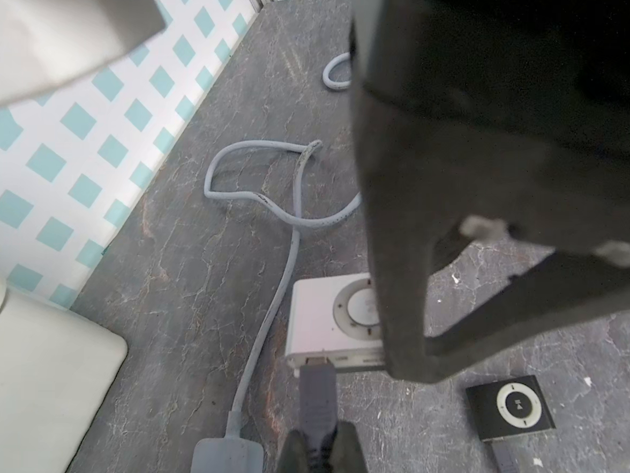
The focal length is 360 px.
sensor-to-spot at <424, 420> distance ... 23 cm
depth to the spot at <197, 431> ... 28 cm
depth to the spot at <158, 44> ... 51 cm
